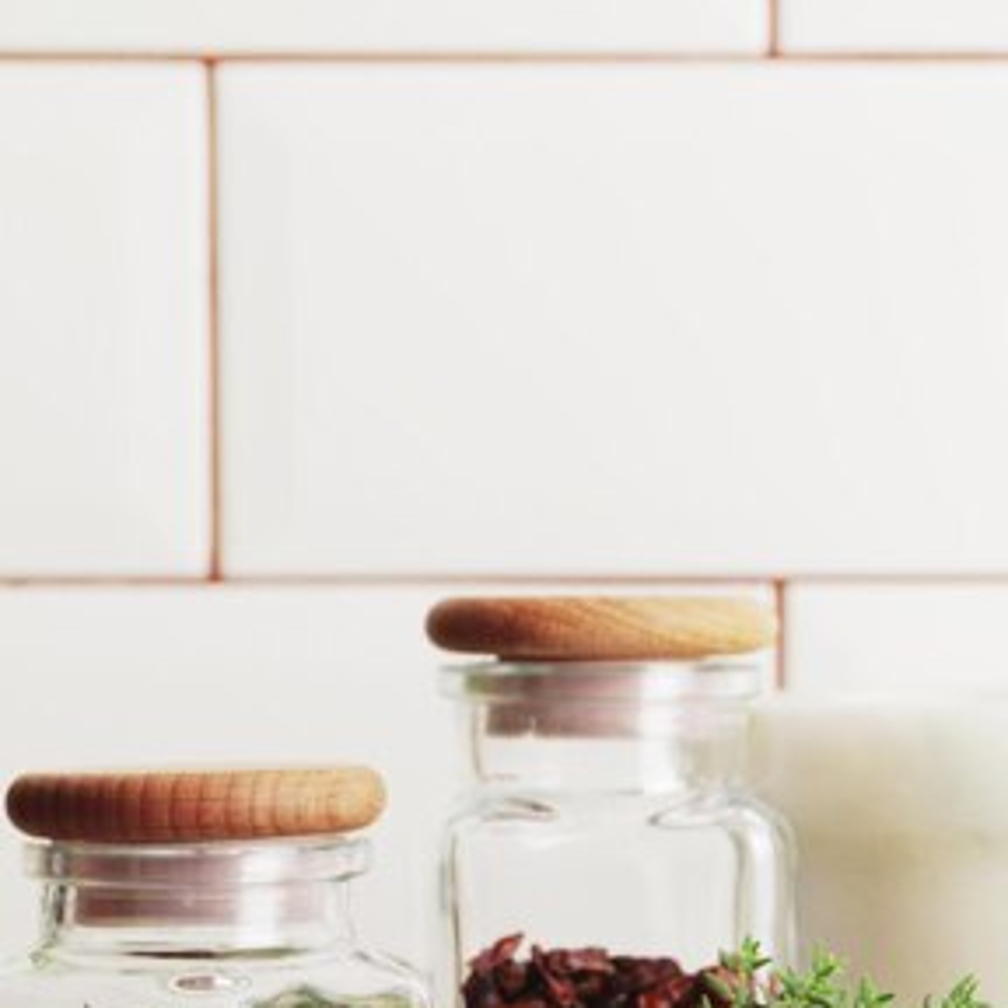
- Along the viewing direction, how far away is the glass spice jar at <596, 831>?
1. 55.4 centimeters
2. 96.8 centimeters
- 2
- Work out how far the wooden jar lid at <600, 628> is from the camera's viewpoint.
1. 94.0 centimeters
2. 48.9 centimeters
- 1
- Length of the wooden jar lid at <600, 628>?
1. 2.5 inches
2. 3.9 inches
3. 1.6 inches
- 1
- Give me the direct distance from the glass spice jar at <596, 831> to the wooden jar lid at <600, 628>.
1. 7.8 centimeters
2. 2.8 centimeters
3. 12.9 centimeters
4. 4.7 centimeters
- 4
